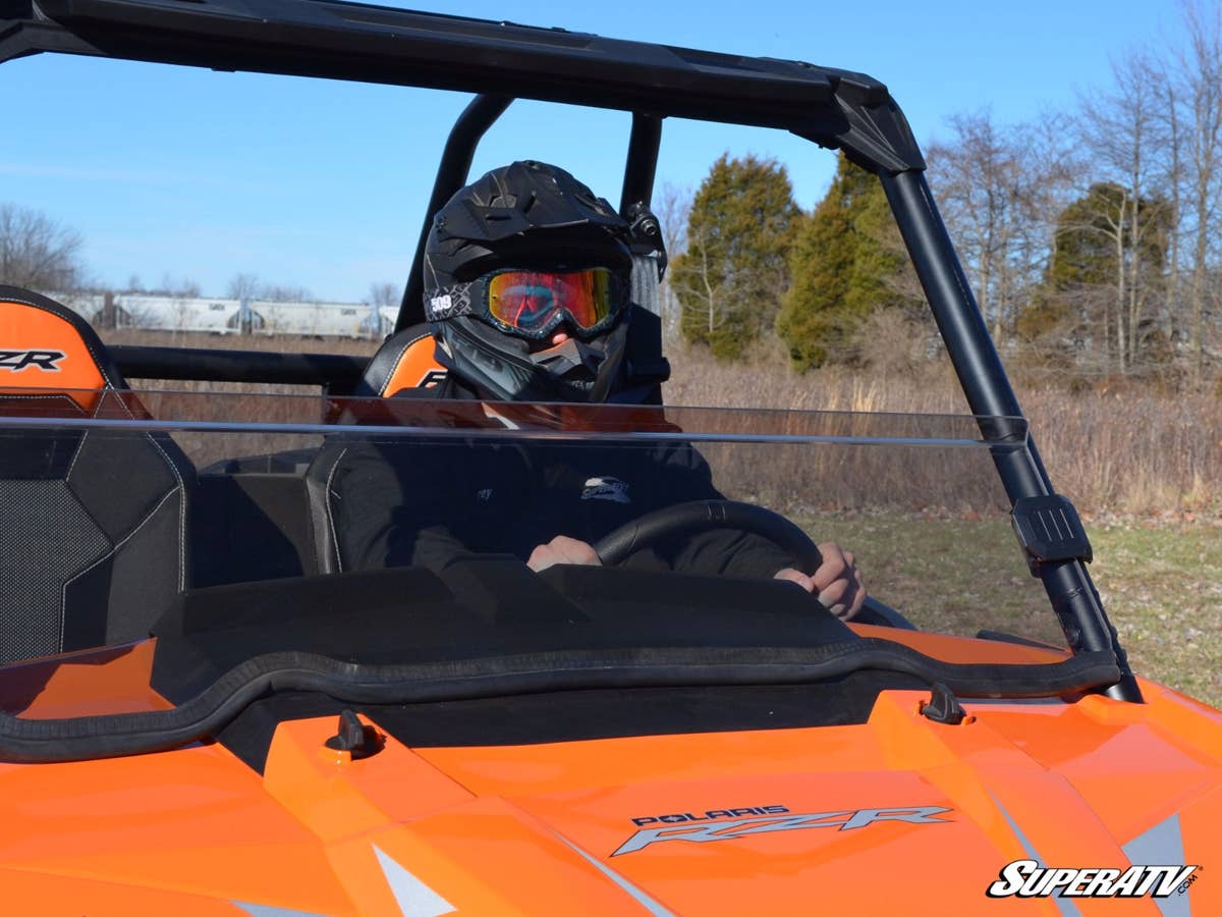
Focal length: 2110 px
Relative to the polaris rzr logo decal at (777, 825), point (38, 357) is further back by 89 centimetres.
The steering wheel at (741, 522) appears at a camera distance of 219 centimetres.
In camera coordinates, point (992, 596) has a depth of 219 centimetres.
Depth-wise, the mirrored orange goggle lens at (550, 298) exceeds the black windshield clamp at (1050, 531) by 51 centimetres.
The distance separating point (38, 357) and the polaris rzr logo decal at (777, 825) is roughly 129 centimetres.
